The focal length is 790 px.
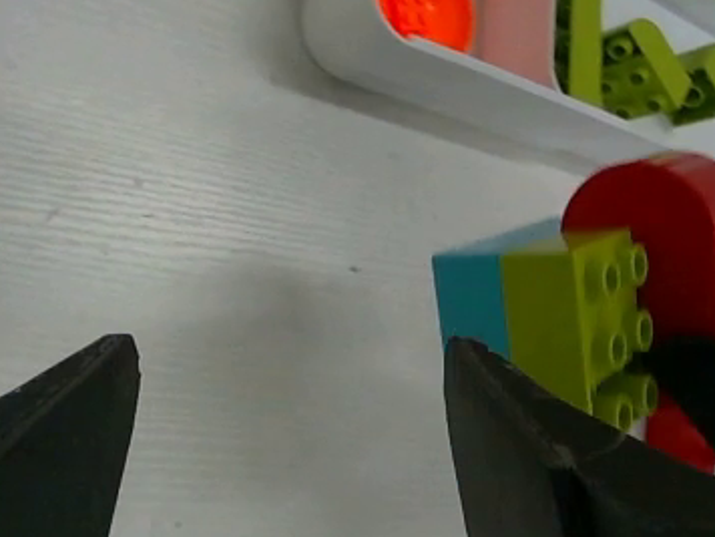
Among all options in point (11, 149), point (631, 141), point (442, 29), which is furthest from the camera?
point (631, 141)

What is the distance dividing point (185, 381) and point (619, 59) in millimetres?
237

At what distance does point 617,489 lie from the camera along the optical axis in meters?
0.077

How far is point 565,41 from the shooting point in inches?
12.55

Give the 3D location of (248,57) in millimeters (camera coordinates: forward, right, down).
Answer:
(270, -38, -73)

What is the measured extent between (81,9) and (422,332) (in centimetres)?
16.7

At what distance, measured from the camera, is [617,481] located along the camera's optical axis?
7.9 cm

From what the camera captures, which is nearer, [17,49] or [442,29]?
[17,49]

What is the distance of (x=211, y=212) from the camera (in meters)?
0.257

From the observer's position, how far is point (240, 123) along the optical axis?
0.265 meters

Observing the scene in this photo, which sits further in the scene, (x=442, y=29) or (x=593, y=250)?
(x=442, y=29)

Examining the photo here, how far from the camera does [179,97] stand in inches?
9.96

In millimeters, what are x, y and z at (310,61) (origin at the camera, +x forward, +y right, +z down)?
(284, -17, -75)

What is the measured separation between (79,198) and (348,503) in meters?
0.140

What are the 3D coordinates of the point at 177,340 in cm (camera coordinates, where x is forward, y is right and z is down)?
(24.7, -5.7, 2.3)

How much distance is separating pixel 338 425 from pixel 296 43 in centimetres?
13.7

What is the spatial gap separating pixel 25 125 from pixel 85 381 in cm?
13.5

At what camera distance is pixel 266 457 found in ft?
0.858

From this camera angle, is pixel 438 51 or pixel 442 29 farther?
pixel 442 29

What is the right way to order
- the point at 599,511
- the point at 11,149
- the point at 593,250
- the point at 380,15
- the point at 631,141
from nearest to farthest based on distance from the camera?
the point at 599,511, the point at 593,250, the point at 11,149, the point at 380,15, the point at 631,141

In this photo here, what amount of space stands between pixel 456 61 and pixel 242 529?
0.559 feet

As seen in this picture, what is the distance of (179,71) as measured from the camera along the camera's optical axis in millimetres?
254

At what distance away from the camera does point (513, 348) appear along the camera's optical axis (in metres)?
0.187
